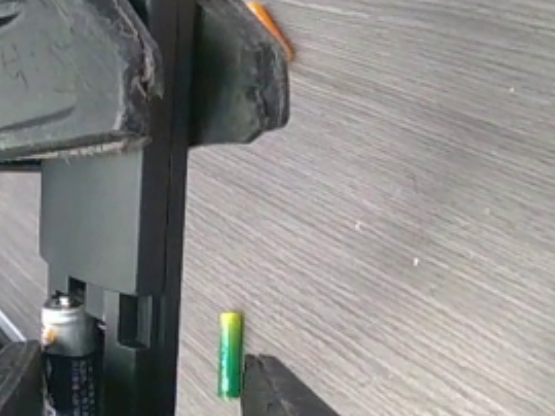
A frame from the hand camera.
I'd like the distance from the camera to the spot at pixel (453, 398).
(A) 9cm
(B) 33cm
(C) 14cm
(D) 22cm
B
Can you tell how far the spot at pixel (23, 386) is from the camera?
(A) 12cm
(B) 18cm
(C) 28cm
A
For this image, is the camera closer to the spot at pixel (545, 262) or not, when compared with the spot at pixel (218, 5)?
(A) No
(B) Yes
A
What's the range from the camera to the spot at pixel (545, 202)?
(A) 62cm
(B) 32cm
B
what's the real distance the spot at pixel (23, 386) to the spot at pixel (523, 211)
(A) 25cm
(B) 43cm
A
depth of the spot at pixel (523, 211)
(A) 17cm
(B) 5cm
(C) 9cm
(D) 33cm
D
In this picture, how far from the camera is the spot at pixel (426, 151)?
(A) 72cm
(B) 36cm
B
